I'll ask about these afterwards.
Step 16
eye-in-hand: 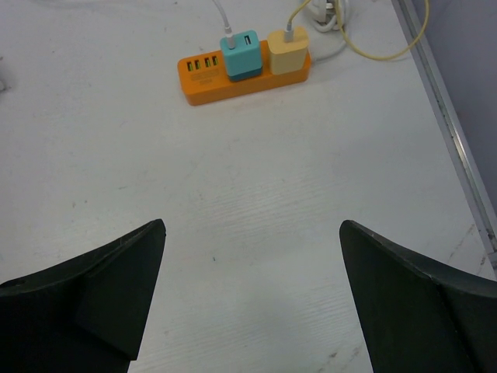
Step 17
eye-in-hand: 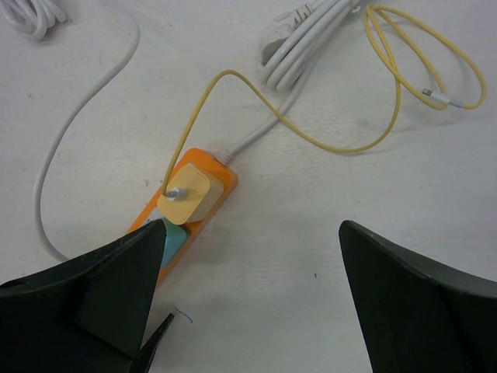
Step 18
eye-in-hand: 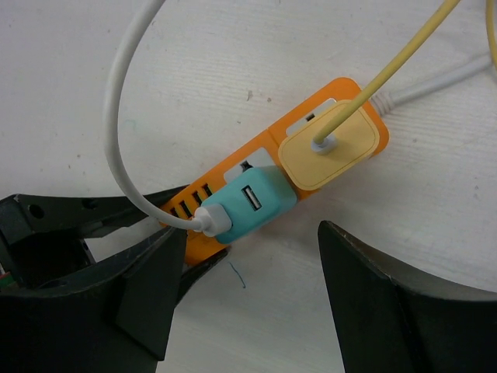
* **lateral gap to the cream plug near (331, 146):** right by 3 centimeters
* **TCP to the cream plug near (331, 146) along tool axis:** 2 centimeters
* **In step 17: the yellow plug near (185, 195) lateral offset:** left by 5 centimeters
